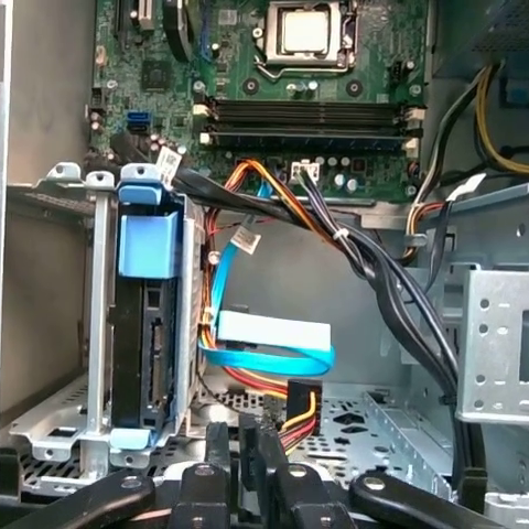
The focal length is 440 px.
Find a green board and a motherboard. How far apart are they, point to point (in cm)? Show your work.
Green board: at (389, 24), depth ~ 31.3 cm
Motherboard: at (294, 85), depth ~ 31.7 cm
Difference across the image ~ 8.1 cm
Depth difference = 31.7 - 31.3 = 0.4 cm
Straight-line distance = sqrt(difference across the image**2 + depth difference**2) = sqrt(8.1**2 + 0.4**2) = 8.1 cm
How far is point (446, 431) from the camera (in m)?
0.259
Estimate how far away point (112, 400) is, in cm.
19.2
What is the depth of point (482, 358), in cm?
17.1
